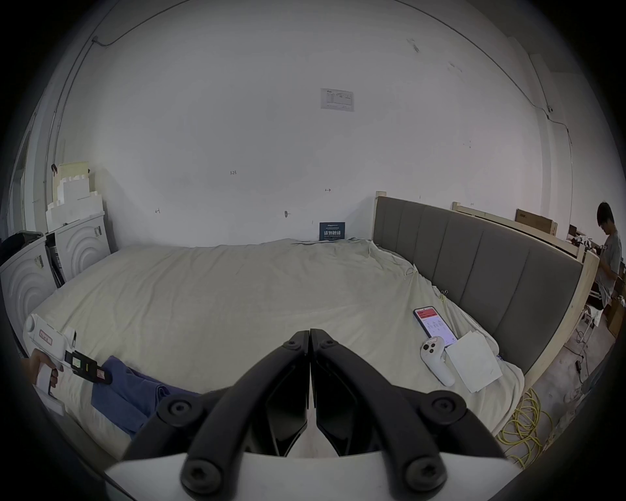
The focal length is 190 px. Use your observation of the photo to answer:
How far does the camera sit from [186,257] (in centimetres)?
88.7

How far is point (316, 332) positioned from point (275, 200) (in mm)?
1128

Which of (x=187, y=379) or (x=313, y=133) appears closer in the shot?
(x=187, y=379)

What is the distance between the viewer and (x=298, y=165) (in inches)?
42.60

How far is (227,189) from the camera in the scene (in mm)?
1070

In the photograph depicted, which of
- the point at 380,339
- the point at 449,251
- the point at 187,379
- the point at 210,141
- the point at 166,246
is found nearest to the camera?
the point at 187,379

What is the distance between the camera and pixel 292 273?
2.445ft

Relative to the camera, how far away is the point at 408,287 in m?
0.598

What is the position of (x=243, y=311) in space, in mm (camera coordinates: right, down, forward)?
(-210, 181, 516)

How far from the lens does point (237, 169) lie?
3.400 feet

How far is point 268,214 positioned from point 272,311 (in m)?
0.781

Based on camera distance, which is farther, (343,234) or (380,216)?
(343,234)

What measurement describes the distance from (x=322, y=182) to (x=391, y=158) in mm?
529

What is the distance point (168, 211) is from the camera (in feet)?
3.433

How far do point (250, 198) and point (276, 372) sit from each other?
1183 millimetres

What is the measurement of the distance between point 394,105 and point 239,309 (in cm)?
154.1

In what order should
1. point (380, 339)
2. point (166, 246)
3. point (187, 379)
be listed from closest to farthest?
point (187, 379)
point (380, 339)
point (166, 246)

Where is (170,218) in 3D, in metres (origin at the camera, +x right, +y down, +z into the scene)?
(-1.033, -0.238, 1.064)

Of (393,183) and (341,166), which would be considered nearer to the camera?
(341,166)

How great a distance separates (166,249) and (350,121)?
150.5cm

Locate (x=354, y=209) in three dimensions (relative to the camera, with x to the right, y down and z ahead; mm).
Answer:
(278, -280, 1223)

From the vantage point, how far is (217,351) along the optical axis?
368 millimetres

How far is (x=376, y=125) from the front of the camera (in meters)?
1.034
